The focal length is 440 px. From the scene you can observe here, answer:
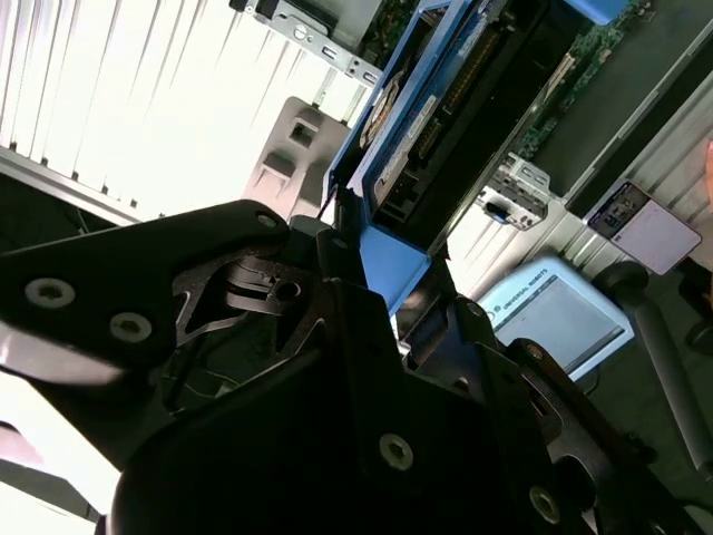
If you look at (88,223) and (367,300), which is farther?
(88,223)

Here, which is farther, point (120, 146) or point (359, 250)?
point (120, 146)

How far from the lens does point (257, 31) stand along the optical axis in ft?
1.627

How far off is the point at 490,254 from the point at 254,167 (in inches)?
13.62

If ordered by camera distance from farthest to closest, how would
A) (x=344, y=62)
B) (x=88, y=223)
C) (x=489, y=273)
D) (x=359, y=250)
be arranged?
(x=88, y=223), (x=489, y=273), (x=344, y=62), (x=359, y=250)

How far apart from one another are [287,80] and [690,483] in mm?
2664

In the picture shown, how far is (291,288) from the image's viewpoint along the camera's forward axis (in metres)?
0.112

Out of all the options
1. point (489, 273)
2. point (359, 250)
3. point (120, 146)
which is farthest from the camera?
point (489, 273)

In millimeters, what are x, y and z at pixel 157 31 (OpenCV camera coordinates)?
(-224, -265, 496)

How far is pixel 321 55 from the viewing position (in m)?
0.351

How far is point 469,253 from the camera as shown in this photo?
2.065 feet

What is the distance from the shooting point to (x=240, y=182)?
22.86 inches

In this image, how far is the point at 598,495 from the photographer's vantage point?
9.2 centimetres

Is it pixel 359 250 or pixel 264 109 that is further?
pixel 264 109

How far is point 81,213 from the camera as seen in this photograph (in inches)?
58.72

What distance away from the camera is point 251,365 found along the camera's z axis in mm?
1770

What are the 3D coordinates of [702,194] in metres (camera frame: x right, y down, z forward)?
(0.464, -0.094, 0.581)

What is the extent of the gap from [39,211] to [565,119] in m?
1.640

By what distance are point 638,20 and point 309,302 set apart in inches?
21.37

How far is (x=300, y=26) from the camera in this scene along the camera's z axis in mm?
340

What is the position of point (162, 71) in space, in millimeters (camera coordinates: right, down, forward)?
(-227, -228, 516)

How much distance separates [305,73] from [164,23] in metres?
0.166

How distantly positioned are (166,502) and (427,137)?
11.2 centimetres
